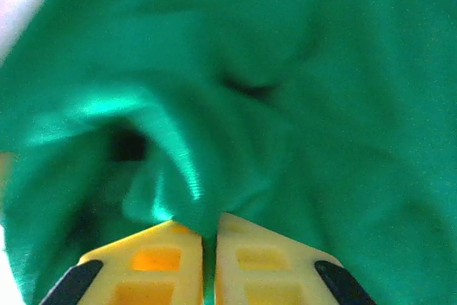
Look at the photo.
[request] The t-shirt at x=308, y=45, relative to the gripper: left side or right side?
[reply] Right
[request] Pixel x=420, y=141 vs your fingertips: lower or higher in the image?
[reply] Higher
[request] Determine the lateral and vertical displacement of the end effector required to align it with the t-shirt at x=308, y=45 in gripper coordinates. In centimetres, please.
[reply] 3.8 centimetres to the right, 4.3 centimetres up
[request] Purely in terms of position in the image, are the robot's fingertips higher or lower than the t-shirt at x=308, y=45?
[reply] Lower
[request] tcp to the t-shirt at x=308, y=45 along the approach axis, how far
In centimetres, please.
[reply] 5.0 centimetres
